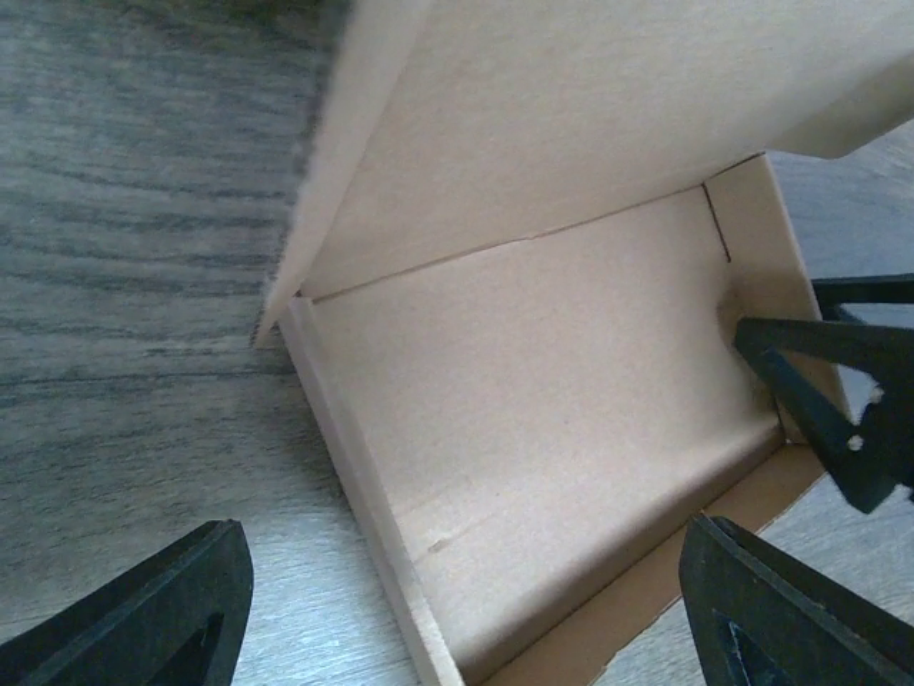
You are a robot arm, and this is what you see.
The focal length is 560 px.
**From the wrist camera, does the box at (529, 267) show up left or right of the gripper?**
The answer is right.

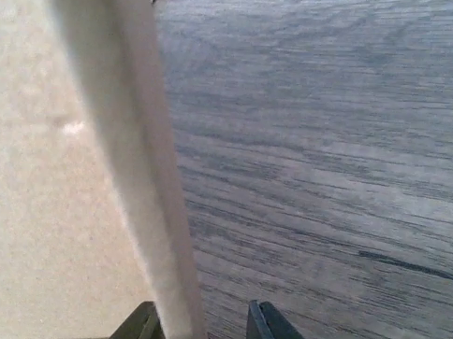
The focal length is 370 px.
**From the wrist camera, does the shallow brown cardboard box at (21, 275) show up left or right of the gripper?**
The answer is left.

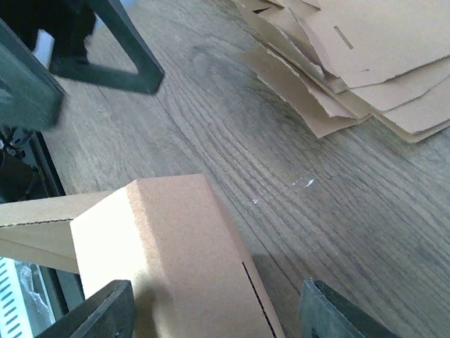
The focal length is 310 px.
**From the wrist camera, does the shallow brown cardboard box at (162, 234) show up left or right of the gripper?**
The answer is left.

